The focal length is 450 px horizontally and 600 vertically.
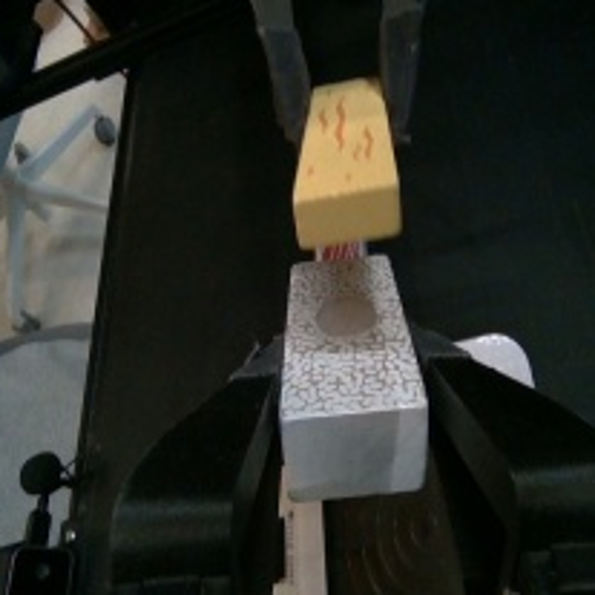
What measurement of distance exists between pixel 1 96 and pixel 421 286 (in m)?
0.598

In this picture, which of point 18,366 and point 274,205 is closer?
point 274,205

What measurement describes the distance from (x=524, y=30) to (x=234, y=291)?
12.75 inches

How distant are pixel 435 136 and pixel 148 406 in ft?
1.030

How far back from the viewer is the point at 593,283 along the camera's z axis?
0.304 meters

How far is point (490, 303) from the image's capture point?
0.328 meters

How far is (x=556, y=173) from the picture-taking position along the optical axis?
1.125 ft

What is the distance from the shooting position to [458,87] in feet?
1.333

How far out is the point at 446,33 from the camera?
43.4cm

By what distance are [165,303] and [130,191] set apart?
13.4cm

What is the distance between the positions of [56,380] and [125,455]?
0.332 meters

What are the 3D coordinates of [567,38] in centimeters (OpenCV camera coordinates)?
(24.0, -17.2, 38.2)

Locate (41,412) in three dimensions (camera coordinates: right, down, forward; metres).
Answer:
(-0.357, 0.121, 0.651)

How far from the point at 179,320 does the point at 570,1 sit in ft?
1.388

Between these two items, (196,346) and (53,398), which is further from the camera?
(53,398)

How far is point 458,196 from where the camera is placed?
367 mm

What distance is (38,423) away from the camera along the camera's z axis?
643mm

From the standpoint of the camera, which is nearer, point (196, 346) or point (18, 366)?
point (196, 346)

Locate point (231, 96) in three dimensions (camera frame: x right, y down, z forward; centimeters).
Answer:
(-7.5, -17.2, 52.0)

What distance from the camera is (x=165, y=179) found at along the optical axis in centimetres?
50.7

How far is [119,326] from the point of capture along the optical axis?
1.497ft
